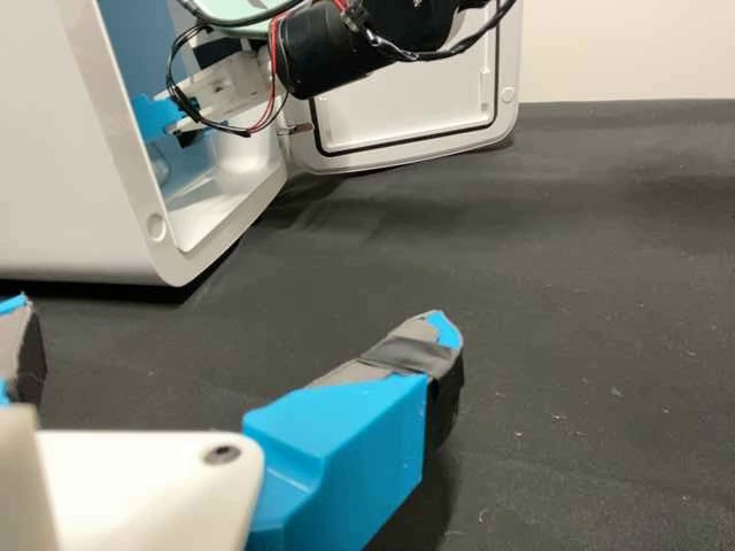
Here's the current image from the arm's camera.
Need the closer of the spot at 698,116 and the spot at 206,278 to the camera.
The spot at 206,278
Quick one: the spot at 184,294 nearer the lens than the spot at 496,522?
No
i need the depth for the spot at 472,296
Roughly 34.1 centimetres
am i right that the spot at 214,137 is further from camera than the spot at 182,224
Yes
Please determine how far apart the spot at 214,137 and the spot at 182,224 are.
Roughly 15.7 centimetres
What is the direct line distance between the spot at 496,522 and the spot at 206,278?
Roughly 27.9 centimetres
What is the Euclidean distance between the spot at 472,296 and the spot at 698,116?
Roughly 47.7 centimetres
